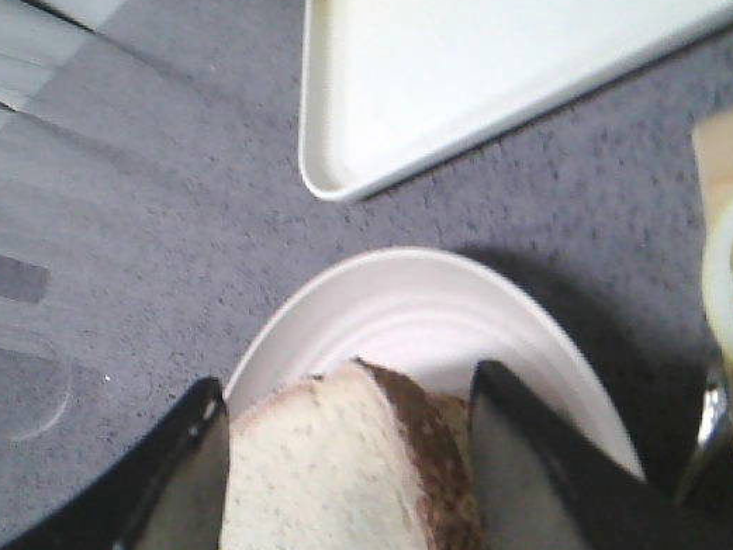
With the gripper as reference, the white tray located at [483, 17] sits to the right.
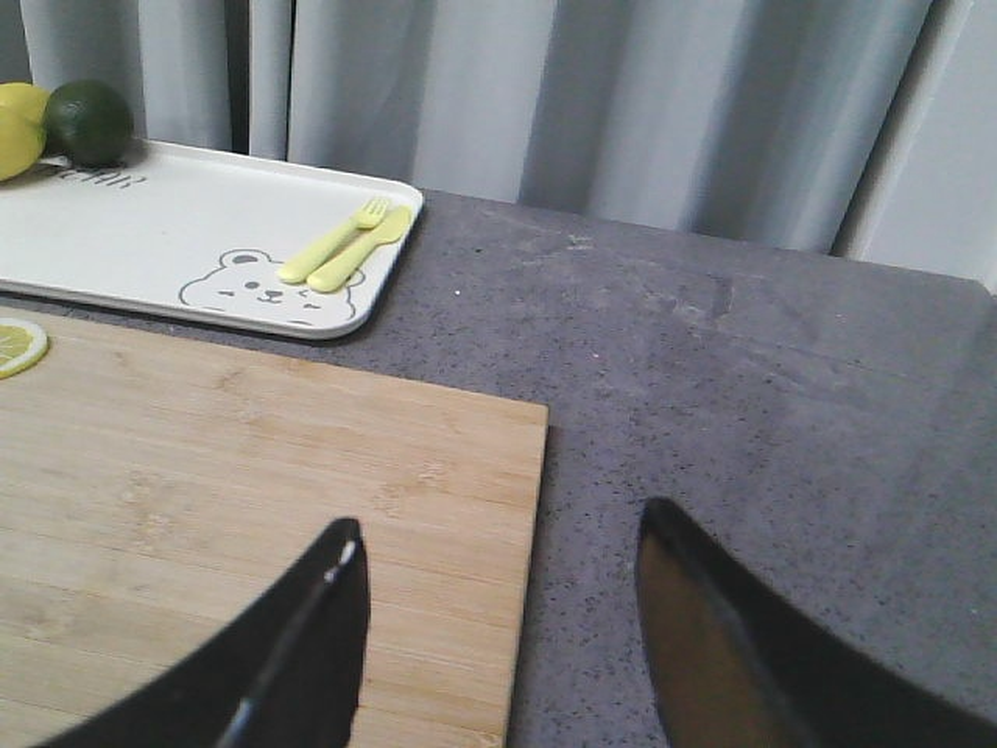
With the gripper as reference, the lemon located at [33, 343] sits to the left.
